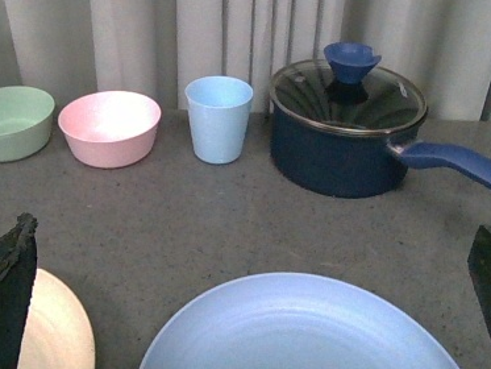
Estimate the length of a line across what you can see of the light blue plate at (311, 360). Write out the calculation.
Real size ≈ 20.7 cm
Edge pixels: (146, 352), (446, 352)
Size in the image = 446 − 146 = 300 px
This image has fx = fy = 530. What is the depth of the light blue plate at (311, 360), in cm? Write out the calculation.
Distance from the camera = focal length × real size / size in the image = 530 × 20.7 / 300 = 36.6 cm
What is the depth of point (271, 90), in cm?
57.5
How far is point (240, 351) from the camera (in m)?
0.382
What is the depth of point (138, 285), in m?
0.444
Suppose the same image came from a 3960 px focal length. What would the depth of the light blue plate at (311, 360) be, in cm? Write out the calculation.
Distance from the camera = focal length × real size / size in the image = 3960 × 20.7 / 300 = 273.2 cm
